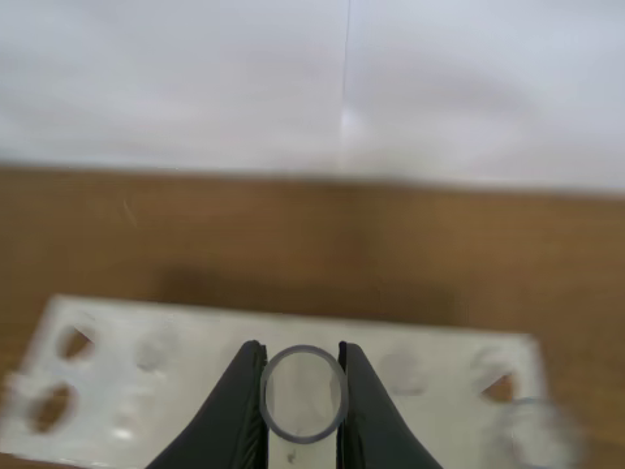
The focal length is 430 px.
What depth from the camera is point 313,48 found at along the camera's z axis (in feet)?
0.753

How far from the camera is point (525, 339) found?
0.816 ft

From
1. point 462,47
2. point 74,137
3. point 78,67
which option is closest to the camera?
point 462,47

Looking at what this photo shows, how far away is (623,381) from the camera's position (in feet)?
0.772

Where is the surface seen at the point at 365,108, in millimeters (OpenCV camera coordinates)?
(32, -77, 261)

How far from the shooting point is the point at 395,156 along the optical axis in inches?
11.50

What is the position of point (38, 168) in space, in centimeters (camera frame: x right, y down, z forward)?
(-21.8, -5.2, 33.1)

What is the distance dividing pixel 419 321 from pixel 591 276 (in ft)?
0.382

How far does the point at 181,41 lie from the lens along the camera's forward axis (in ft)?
0.761

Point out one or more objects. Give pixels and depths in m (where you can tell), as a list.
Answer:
- rack (121, 371): 0.239 m
- tube (304, 399)

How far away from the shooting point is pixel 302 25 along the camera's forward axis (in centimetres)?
21.9

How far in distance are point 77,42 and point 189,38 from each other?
0.067 m

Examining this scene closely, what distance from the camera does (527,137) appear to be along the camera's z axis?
26.9cm

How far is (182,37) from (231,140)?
0.076 meters

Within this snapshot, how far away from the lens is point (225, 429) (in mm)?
68

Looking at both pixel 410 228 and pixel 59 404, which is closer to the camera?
pixel 59 404

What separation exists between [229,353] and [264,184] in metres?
0.129

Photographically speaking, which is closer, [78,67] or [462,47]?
[462,47]
